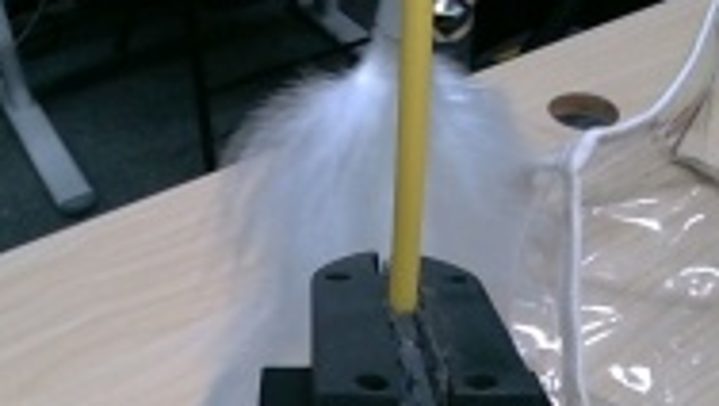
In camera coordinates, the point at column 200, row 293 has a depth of 0.47 metres.
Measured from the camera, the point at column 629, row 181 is 0.54 metres away.
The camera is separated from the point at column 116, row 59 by 1.95 metres.
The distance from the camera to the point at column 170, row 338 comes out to 0.44 metres.
